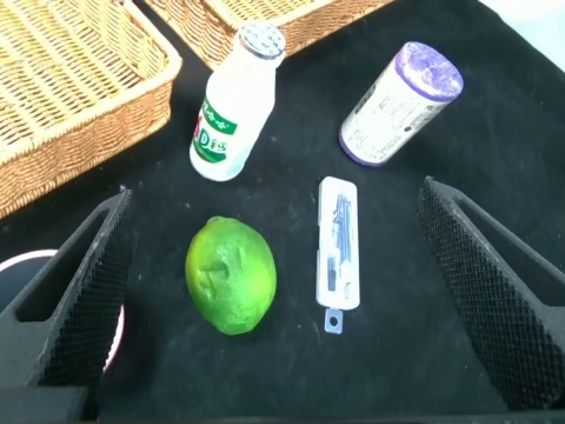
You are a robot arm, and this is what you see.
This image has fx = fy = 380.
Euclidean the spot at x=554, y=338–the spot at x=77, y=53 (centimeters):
40.5
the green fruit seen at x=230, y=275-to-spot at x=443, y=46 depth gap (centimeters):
33.0
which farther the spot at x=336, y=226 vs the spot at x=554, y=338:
spot at x=336, y=226
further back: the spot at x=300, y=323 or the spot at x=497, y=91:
spot at x=497, y=91
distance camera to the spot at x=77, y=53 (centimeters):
34.4
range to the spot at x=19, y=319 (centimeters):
7.2
